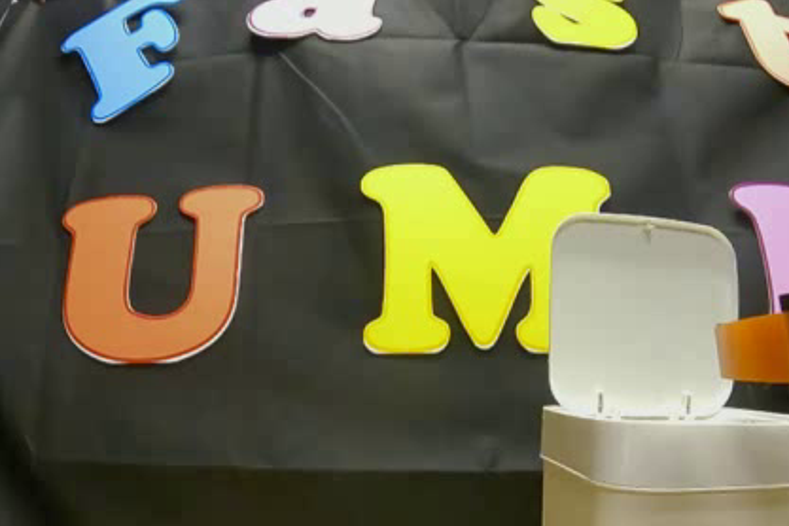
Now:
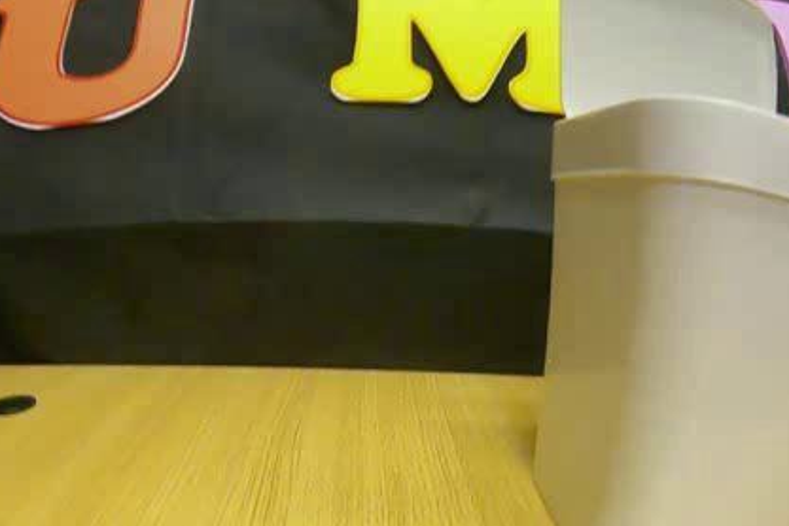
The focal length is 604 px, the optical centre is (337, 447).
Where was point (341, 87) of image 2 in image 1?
[372, 340]
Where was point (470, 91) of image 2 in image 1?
[482, 339]
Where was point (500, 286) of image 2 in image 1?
[508, 520]
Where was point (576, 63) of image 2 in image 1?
[560, 331]
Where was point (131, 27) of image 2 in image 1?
[188, 265]
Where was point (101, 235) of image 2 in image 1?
[168, 467]
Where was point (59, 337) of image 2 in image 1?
out of view
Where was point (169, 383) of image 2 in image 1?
out of view
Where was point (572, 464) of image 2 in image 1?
out of view
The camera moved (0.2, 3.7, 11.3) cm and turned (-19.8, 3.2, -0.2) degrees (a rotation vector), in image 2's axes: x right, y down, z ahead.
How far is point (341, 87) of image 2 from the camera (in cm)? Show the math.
Match in image 1: (372, 340)
Lens distortion: too large to triangulate
Estimated depth ≈ 52.9 cm
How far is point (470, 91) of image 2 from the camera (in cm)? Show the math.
Match in image 1: (482, 339)
Lens distortion: too large to triangulate
Estimated depth ≈ 52.4 cm
